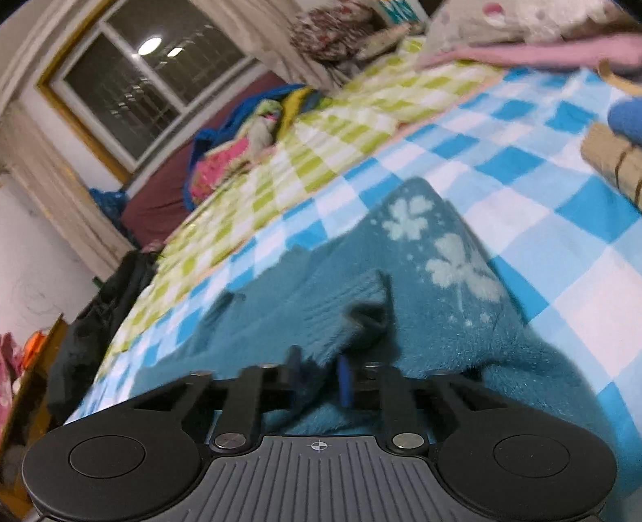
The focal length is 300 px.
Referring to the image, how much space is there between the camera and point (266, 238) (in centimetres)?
44.8

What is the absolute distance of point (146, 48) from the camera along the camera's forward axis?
1.607m

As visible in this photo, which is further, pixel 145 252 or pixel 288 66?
pixel 288 66

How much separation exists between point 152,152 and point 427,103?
6.884 feet

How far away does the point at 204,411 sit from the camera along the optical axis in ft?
0.235

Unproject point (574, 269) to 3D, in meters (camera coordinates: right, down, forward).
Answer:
(0.144, 0.002, 0.127)

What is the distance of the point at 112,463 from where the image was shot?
0.039 m

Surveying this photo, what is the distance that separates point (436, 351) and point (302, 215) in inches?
12.94

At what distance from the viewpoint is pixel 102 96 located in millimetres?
1719

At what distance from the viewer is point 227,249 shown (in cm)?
52.3

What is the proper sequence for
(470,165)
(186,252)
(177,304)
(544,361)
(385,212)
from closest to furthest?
(544,361), (385,212), (470,165), (177,304), (186,252)

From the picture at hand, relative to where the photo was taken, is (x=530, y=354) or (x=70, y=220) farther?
(x=70, y=220)

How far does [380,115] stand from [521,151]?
1.111 feet

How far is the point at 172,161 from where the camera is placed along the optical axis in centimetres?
182.4

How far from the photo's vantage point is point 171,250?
37.31 inches

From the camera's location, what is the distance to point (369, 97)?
701 millimetres

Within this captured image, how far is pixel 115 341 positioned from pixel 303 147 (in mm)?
734

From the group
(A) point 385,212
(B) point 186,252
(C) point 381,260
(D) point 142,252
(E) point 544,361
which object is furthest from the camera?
(D) point 142,252

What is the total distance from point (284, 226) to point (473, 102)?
0.354 m

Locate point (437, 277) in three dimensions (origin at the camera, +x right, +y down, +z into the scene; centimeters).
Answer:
(6.1, 0.8, 15.2)

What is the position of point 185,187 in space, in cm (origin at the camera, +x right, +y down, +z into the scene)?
(-87.2, -48.5, 178.8)

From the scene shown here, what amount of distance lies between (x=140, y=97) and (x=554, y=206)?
2.602 meters
